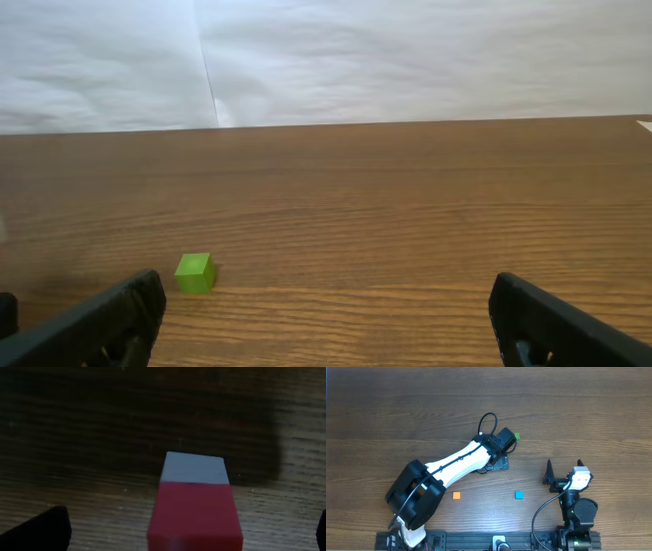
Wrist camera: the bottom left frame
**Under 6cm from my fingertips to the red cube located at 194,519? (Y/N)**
Y.

